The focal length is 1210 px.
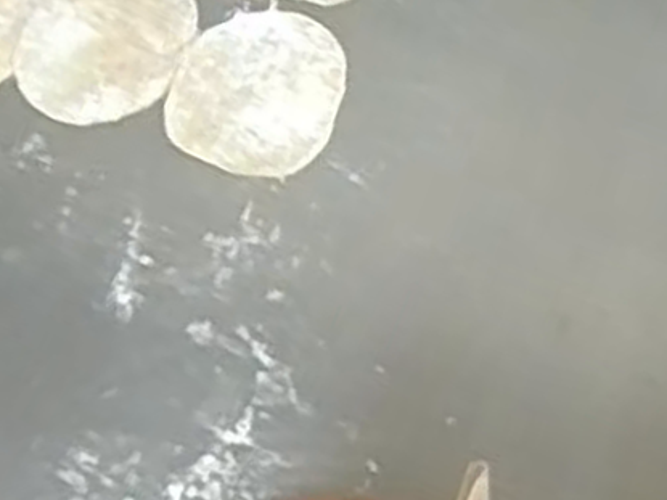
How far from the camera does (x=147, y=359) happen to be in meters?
0.540

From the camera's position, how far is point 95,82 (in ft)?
1.902

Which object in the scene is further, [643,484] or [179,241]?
[179,241]

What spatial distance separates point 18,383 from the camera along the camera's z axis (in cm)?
54.3

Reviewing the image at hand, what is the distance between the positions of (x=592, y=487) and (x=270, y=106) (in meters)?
0.222

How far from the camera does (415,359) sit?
52.6 centimetres

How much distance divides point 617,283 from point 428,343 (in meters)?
0.087

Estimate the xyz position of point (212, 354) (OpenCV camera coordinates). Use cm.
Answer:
(-5.1, 4.4, 53.7)

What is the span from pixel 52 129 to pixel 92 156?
2.4 cm

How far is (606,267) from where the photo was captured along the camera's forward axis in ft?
1.737

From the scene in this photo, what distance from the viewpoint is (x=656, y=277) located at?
0.528 meters

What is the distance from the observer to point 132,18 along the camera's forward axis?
58.9cm

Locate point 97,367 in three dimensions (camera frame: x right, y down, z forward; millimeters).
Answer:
(-100, 49, 541)

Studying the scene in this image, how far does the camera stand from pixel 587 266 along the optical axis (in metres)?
0.530

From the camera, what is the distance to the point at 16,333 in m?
0.549

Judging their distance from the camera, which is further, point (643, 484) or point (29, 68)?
point (29, 68)

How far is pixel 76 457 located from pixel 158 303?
71mm

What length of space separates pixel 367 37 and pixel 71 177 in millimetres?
150

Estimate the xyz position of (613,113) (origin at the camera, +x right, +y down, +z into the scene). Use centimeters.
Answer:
(12.9, -6.3, 54.9)

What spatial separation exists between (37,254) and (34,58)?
97 mm
